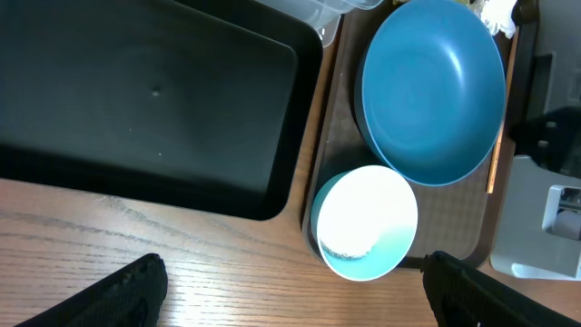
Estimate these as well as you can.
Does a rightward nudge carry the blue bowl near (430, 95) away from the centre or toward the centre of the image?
Away from the centre
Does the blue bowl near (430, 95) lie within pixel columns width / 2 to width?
Yes
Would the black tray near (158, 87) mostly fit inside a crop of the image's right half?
No
